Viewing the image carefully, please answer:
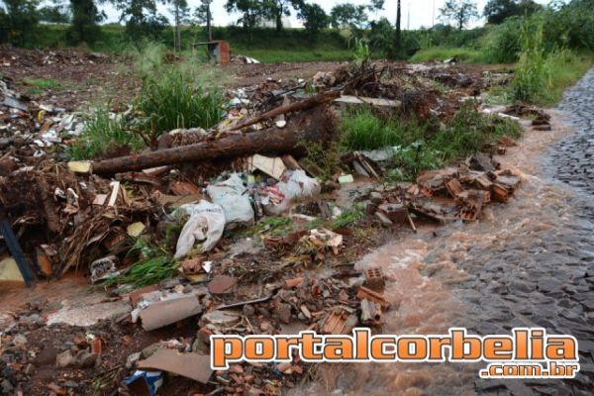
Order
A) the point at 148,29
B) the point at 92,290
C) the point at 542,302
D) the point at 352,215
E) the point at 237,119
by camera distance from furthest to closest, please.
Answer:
the point at 148,29, the point at 237,119, the point at 352,215, the point at 92,290, the point at 542,302

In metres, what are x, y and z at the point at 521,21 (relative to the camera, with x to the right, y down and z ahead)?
(7.19, -5.66, 13.70)

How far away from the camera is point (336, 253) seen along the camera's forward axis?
10.6ft

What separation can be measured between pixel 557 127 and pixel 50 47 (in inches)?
743

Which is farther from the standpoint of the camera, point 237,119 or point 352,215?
point 237,119

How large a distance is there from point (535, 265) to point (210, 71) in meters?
4.55

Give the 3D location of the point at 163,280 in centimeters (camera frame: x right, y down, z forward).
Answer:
(-94, 59, 303)

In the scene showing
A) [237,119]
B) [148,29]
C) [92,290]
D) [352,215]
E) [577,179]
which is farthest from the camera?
[148,29]

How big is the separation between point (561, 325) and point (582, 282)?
51 cm

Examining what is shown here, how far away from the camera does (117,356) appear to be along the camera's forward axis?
2289mm

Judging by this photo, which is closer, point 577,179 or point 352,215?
point 352,215

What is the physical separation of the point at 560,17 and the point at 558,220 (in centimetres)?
1337

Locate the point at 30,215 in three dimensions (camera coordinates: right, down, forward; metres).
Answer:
(-2.12, 0.14, 3.39)

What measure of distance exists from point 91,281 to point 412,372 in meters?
2.33

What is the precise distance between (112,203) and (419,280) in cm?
254

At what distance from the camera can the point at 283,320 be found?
98.1 inches

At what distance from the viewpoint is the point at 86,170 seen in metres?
4.10

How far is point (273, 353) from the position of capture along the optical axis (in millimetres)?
2236

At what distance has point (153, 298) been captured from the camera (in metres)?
2.69

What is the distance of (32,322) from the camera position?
2602 mm

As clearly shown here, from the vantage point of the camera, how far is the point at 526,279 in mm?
2770

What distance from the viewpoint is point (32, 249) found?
3361 millimetres

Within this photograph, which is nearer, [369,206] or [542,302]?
[542,302]
